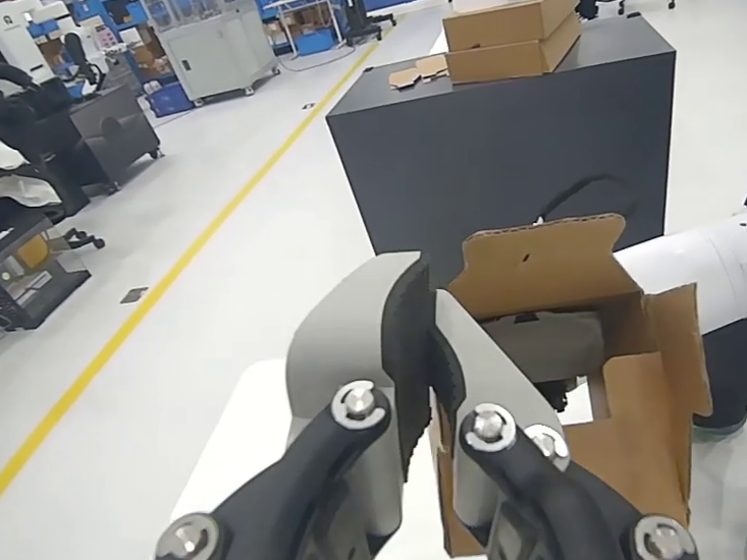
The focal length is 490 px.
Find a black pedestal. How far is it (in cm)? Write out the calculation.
Pixel: (440, 160)
Endpoints: (351, 187), (671, 121)
Apparent size = √((671 - 351)² + (187 - 121)²) = 327 px
Actual size ≈ 70.7 cm
Distance from the camera = focal length · actual size / apparent size = 490 · 70.7 / 327 = 105.9 cm
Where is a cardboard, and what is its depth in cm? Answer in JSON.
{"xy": [635, 444], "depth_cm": 16.1}
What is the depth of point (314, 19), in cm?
562.8
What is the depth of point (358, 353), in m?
0.101
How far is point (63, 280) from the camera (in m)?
2.662
